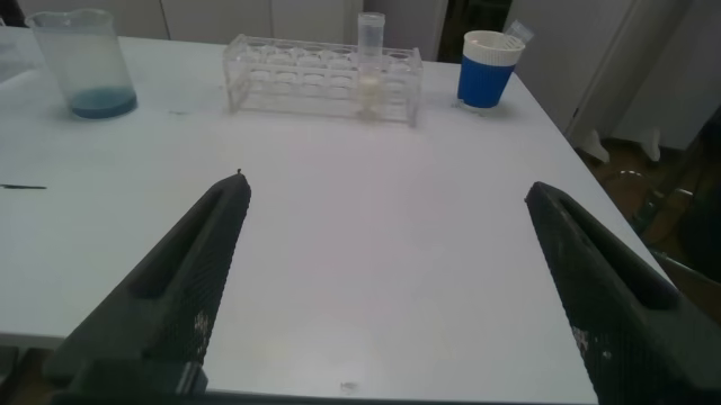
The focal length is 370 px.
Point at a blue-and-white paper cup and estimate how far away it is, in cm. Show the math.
Pixel: (491, 48)
Endpoints: (486, 107), (495, 32)
Span in pixels = sqrt((495 - 486)**2 + (107 - 32)**2) = 76 px
Actual span ~ 10.1 cm
Distance from the camera = focal length * actual span / span in pixels = 370 * 10.1 / 76 = 49.2 cm
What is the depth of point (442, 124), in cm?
47.9
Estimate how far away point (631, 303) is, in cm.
7.0
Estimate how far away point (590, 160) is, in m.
1.688
